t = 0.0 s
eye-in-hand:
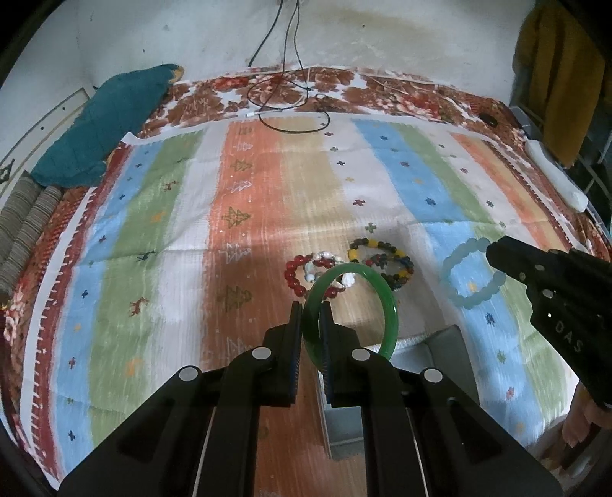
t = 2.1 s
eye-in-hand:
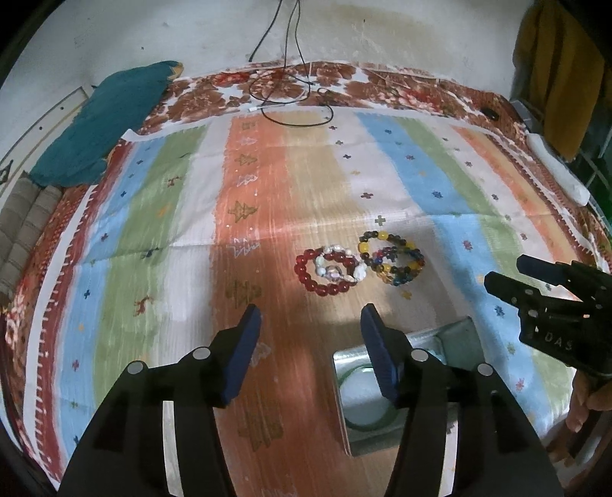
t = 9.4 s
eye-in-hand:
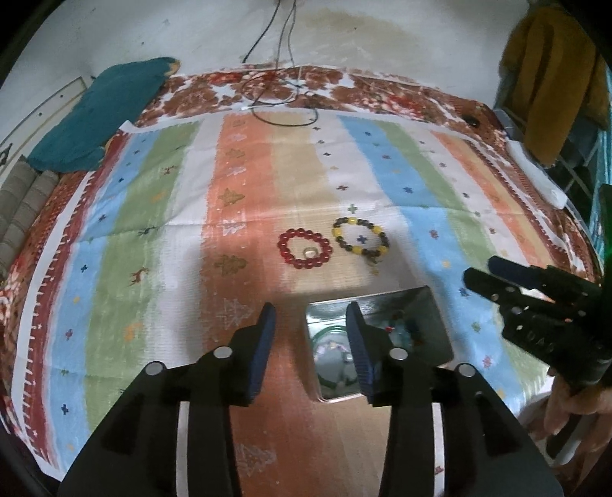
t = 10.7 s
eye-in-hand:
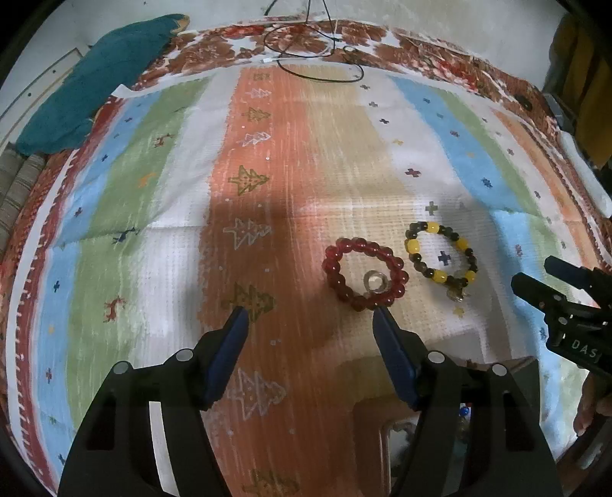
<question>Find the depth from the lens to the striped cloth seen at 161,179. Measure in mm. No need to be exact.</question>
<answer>228</answer>
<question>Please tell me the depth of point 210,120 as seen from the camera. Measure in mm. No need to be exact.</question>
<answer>280</answer>
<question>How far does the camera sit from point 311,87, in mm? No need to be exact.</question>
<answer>332</answer>
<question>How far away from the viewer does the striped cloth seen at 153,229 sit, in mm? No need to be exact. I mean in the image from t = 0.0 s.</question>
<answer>312</answer>
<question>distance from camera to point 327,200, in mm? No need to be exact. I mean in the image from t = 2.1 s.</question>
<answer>345</answer>
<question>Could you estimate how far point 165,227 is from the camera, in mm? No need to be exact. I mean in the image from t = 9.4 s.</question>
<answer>308</answer>
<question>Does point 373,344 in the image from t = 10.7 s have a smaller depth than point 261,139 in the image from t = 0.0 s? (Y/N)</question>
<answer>Y.</answer>
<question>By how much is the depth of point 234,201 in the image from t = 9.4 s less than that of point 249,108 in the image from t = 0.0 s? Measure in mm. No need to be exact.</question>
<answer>209</answer>
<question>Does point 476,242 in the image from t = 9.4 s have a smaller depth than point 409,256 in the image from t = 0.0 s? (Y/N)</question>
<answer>N.</answer>
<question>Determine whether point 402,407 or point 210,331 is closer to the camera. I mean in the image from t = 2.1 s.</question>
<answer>point 402,407</answer>
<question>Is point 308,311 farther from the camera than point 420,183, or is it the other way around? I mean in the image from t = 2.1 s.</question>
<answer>point 420,183</answer>
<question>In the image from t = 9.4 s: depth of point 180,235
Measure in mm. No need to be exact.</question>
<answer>304</answer>
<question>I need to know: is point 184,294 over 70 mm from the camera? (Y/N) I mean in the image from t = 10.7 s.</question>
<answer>Y.</answer>
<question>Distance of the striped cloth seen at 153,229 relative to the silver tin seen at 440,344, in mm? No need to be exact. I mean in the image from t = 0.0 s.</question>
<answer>420</answer>
